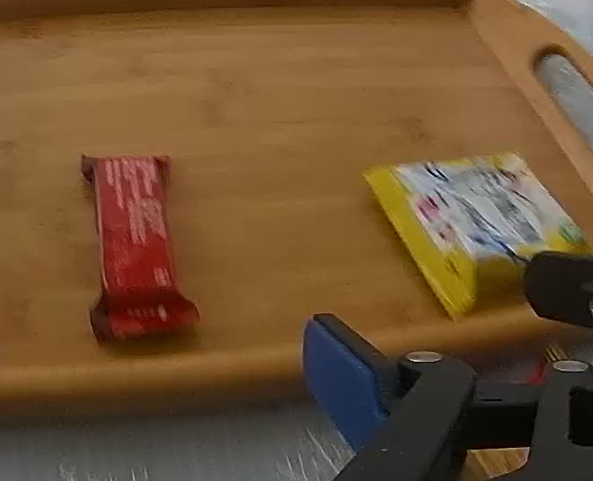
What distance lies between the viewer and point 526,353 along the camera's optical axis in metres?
0.239

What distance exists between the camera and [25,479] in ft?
0.628

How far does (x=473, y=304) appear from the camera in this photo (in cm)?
24.5

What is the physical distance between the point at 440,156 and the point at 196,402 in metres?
0.170

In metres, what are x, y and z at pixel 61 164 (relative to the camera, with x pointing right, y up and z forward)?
(-0.100, 0.032, 0.274)

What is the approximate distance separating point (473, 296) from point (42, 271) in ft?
0.527

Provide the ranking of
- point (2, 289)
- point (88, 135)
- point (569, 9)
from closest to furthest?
point (2, 289)
point (88, 135)
point (569, 9)

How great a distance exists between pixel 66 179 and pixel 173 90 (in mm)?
77

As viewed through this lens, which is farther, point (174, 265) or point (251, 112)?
point (251, 112)

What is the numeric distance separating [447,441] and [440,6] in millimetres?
375

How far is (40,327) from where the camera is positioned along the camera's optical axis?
0.729 ft

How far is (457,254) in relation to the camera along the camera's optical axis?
0.250 meters

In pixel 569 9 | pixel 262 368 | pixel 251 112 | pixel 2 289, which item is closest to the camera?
pixel 262 368

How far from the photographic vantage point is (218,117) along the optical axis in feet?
1.012

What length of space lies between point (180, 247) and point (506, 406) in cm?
17.8

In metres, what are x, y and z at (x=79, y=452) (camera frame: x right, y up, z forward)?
(-0.067, -0.070, 0.201)

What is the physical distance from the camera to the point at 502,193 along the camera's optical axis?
11.05 inches

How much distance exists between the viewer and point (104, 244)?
0.229 m

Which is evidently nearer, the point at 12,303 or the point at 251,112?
the point at 12,303

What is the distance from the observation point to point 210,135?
299 mm

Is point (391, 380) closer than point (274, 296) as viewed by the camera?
Yes

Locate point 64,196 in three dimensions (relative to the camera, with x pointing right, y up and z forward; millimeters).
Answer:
(-95, 18, 263)

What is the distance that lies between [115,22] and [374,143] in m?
0.158
